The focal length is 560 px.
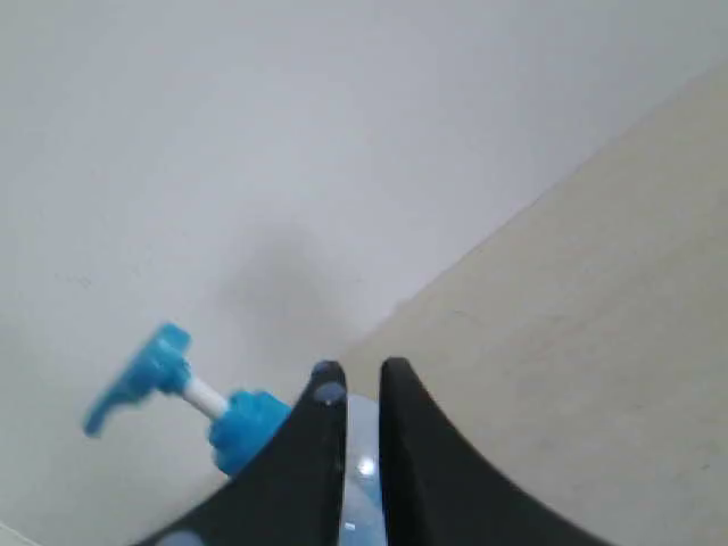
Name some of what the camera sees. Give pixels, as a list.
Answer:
- blue bottle (251, 427)

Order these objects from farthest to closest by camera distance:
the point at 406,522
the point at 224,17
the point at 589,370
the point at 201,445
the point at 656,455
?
the point at 201,445 > the point at 224,17 > the point at 589,370 > the point at 656,455 > the point at 406,522

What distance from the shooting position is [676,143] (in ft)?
1.805

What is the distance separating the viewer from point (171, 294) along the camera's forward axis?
69.2 centimetres

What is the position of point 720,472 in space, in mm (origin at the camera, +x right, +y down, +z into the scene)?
(185, 115, 291)

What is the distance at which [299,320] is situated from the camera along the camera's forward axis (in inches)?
28.10

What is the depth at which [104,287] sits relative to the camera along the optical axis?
2.251ft

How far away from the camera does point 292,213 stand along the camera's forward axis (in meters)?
0.654

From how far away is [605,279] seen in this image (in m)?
0.476

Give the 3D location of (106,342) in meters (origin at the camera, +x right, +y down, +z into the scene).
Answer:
(-0.325, 0.118, 0.718)

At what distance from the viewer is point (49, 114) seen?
603 millimetres

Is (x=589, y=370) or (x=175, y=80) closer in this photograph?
(x=589, y=370)

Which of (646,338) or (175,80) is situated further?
(175,80)

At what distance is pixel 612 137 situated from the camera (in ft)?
2.074

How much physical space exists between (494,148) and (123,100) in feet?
1.331

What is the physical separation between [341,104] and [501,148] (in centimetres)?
18.7

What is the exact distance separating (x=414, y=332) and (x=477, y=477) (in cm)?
59.7

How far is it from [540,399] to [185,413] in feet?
1.716
